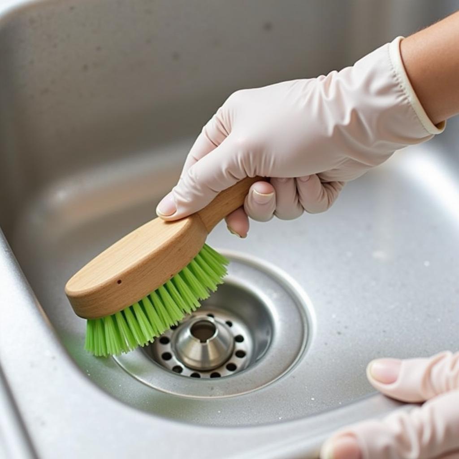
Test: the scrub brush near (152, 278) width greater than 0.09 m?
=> No.
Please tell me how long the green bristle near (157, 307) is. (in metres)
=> 0.109 m.
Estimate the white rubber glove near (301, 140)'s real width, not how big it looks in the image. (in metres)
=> 0.086 m.
